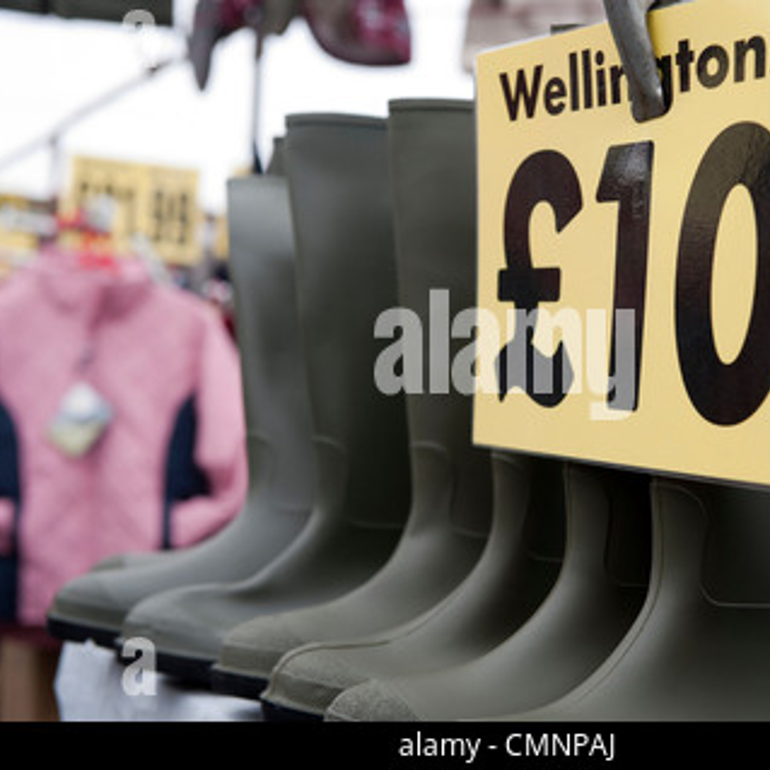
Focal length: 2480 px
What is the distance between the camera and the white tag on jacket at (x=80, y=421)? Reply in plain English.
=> Around 2.79 m.
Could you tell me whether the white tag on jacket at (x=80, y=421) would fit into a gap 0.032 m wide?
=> no
